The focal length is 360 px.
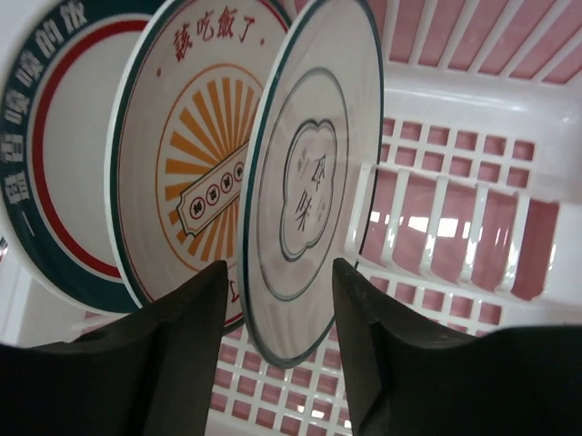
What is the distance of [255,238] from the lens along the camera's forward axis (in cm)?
12.7

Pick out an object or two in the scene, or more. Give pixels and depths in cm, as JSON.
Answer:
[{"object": "teal plate", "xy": [64, 154], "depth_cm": 16.0}, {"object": "white plate", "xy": [309, 182], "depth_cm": 18.2}, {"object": "sunburst plate", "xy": [201, 173], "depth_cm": 17.6}]

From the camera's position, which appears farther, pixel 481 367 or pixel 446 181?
pixel 446 181

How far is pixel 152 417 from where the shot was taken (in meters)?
0.07

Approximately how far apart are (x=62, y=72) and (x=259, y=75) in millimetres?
96

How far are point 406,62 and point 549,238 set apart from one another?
14.5 cm

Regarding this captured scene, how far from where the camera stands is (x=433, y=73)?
0.25 meters

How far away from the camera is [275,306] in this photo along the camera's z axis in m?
0.16

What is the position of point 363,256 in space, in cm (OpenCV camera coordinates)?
(5.1, 2.6, 26.2)

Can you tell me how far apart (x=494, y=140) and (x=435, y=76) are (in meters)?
0.06

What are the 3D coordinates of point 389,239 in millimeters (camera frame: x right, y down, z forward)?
(69, 13, 258)

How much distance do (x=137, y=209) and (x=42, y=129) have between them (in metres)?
0.06

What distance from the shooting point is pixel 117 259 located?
0.12m

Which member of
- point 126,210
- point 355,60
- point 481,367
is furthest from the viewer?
point 355,60

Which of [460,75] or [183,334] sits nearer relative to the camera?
[183,334]

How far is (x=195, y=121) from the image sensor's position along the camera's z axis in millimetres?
166

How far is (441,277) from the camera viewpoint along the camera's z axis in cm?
25.4

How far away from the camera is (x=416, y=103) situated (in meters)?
0.27
